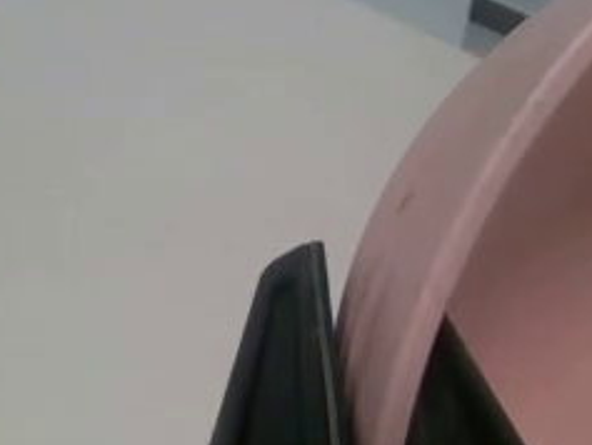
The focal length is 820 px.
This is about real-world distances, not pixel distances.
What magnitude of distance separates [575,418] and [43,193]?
48.6 cm

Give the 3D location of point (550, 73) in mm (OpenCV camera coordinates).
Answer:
(24, -14, 80)

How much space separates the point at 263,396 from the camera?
8.8cm

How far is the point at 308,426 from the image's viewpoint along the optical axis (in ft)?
0.27

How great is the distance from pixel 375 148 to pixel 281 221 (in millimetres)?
137

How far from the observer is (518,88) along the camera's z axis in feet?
0.28

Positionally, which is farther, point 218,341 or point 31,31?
point 31,31

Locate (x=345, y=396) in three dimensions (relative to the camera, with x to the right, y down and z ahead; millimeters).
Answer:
(5, 19, 90)

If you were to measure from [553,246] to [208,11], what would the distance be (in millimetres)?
756

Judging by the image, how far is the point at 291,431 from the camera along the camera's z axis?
8.4 centimetres

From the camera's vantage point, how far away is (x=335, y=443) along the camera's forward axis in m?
0.08

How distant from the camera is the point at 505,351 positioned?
13.9 cm

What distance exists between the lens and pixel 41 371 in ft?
1.43

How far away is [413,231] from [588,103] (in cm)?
5.1

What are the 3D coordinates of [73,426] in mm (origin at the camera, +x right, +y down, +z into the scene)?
(-114, 103, 406)

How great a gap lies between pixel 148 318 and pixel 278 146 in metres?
0.23

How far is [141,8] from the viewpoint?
2.743 feet

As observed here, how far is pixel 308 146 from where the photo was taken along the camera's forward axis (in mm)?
668

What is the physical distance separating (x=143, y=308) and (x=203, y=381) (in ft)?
0.23

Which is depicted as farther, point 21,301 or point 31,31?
point 31,31
